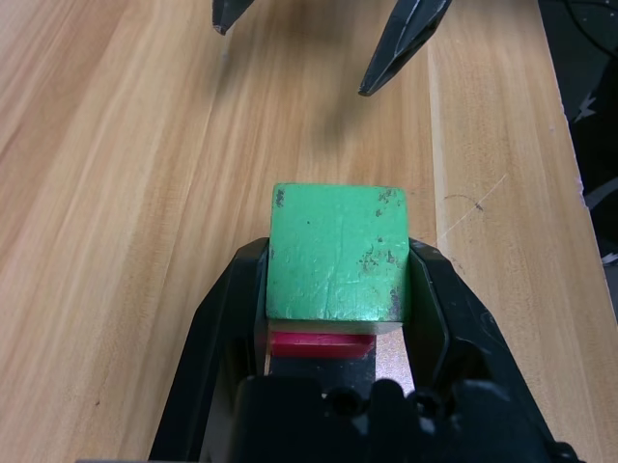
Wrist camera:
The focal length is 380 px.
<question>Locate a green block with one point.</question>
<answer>(x=336, y=254)</answer>
